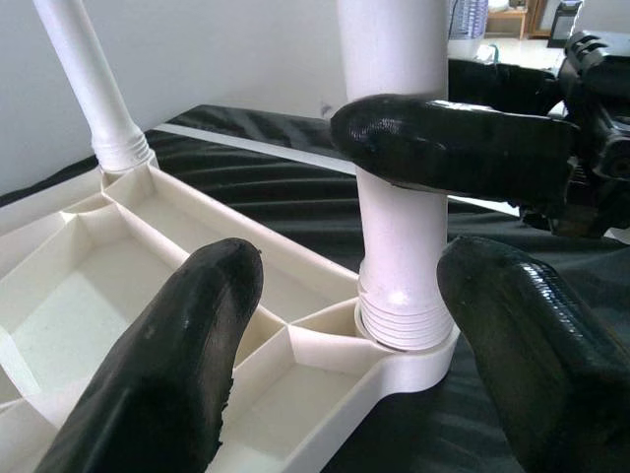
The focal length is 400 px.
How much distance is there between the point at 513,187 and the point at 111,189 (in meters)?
0.346

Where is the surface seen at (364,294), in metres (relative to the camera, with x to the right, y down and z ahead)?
(0.024, 0.031, 0.206)

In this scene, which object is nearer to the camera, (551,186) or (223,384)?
(223,384)

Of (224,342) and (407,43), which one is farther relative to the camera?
(407,43)

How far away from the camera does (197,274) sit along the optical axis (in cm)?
7.6

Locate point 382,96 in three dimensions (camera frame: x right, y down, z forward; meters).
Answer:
(0.020, -0.043, 0.125)

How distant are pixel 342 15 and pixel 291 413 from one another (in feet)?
0.609

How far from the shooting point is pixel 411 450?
19.7cm

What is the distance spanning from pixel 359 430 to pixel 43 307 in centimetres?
24.4

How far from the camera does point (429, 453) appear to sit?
19.5 centimetres

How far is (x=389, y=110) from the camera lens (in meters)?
0.118

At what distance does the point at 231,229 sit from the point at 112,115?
5.96 inches

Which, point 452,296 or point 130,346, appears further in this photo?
point 452,296

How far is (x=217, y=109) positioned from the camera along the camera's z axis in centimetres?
64.9

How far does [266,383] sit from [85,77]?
0.949 feet

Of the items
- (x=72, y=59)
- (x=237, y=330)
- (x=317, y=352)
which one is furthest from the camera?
(x=72, y=59)

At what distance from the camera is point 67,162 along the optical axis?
0.487 meters

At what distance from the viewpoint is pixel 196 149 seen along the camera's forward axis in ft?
1.794

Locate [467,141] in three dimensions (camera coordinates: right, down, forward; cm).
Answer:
(4.1, -2.5, 10.9)

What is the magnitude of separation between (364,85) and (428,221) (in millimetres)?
66

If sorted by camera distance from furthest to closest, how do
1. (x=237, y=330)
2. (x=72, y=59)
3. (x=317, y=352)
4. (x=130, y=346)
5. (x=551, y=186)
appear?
(x=72, y=59) > (x=317, y=352) > (x=551, y=186) > (x=237, y=330) > (x=130, y=346)

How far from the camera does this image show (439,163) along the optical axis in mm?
113

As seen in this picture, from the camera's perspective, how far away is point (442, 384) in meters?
0.223
